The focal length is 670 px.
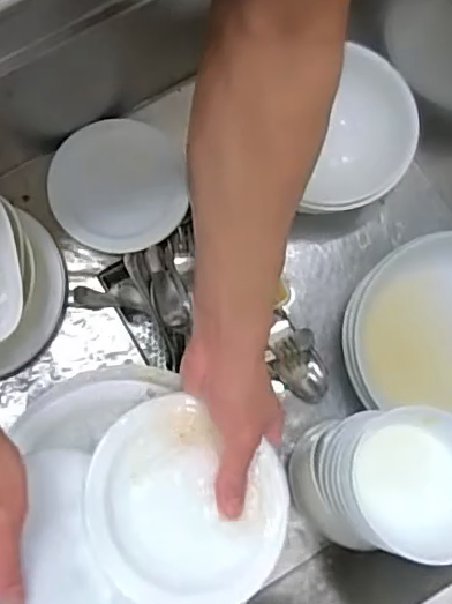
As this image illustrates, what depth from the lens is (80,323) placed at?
2.300 ft

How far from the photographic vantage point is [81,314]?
70.2 cm

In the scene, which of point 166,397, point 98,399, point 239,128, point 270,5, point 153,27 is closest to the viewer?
point 270,5

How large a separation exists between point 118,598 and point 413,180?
53.3cm

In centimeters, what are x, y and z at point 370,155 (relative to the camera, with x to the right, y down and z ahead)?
(14.5, -15.2, 70.5)

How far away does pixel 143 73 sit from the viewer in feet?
2.393

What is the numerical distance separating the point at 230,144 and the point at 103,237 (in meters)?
0.317

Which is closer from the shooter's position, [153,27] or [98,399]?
[98,399]

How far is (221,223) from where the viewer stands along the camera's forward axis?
0.442 meters

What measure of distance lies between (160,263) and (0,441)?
1.075 feet

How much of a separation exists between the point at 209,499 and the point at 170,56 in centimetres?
46.7

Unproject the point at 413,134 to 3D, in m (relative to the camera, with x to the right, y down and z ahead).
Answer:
(0.187, -0.172, 0.700)

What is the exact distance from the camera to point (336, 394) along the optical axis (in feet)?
2.288

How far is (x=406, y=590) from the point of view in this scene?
61.7cm

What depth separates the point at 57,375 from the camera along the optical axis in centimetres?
69.0

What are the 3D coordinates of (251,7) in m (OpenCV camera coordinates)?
(0.014, -0.162, 0.360)

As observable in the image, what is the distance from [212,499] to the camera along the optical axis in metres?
0.528

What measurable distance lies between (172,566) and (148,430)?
0.316ft

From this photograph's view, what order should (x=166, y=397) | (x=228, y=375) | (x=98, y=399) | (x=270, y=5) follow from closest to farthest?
(x=270, y=5), (x=228, y=375), (x=166, y=397), (x=98, y=399)

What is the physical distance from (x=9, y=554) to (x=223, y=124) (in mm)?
303

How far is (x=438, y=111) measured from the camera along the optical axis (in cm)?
76.7

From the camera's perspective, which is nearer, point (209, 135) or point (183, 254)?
point (209, 135)

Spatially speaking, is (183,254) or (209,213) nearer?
(209,213)
